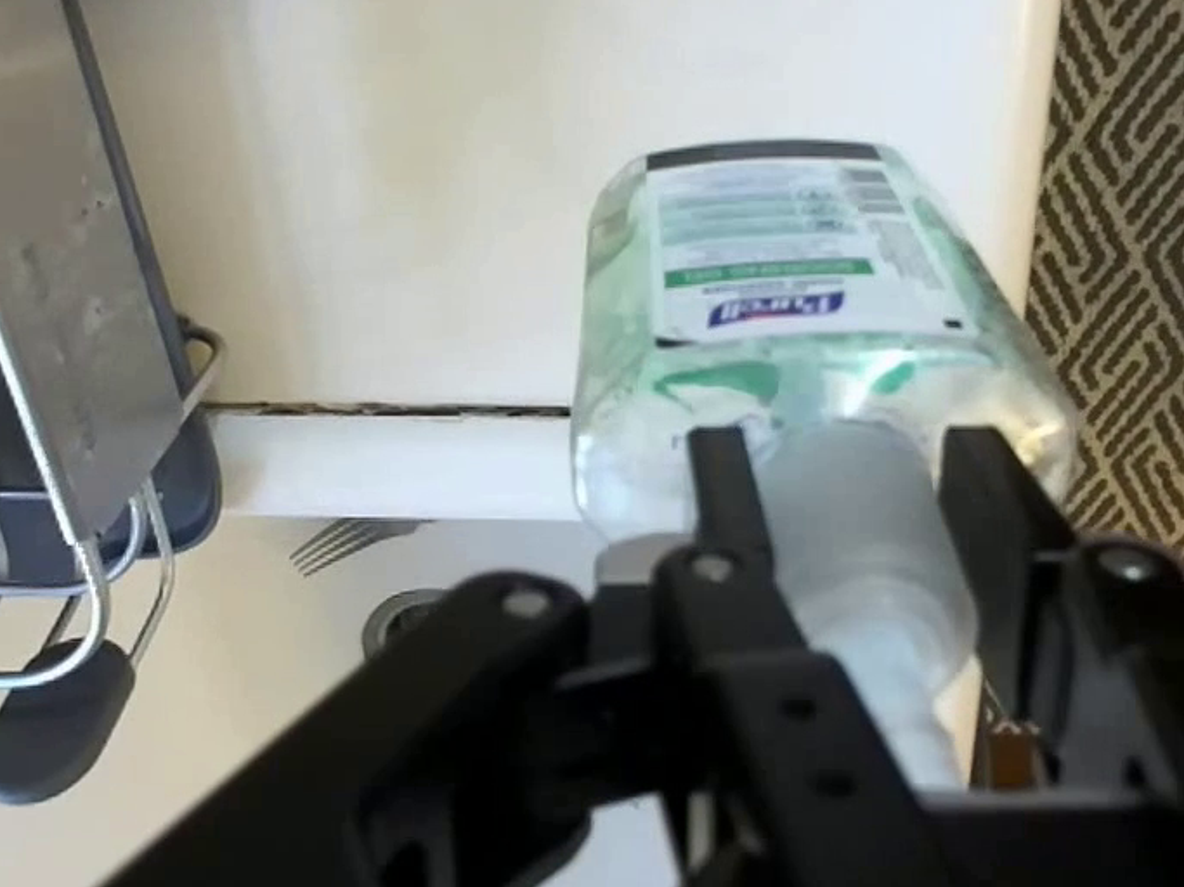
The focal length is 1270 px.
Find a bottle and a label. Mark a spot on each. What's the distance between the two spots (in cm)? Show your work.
Bottle: at (805, 321), depth ≈ 17.2 cm
Label: at (789, 246), depth ≈ 19.1 cm
Difference across the image ≈ 1.2 cm
Depth difference = 19.1 − 17.2 = 1.9 cm
Distance = √(difference across the image² + depth difference²) = √(1.2² + 1.9²) = 2.2 cm
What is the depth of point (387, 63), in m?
0.395
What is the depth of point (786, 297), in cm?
17.8
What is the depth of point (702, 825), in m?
0.106
